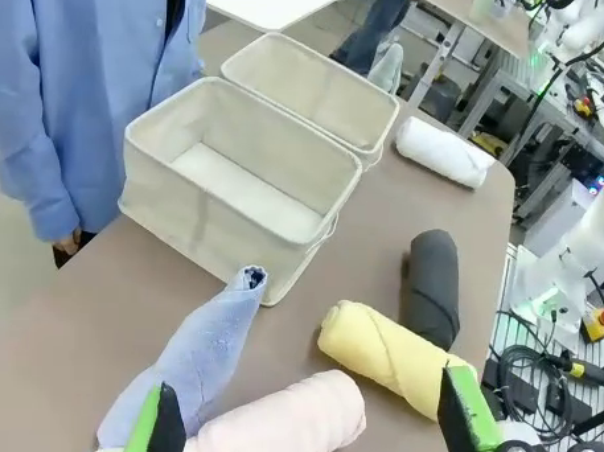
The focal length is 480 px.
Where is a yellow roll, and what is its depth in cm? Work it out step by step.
Location: (360, 337)
Opposite edges: (375, 381), (407, 329)
Span in pixels = sqrt((407 - 375)^2 + (381 - 329)^2) = 61 px
Real span: about 8.0 cm
Depth = focal length * real span / span in pixels = 480 * 8.0 / 61 = 63.0 cm
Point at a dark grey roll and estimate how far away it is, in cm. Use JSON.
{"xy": [430, 270], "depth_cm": 69.1}
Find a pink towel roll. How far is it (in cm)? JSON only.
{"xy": [257, 446], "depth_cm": 46.0}
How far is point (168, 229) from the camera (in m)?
0.649
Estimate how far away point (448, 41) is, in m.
2.196
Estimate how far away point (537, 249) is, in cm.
227.6
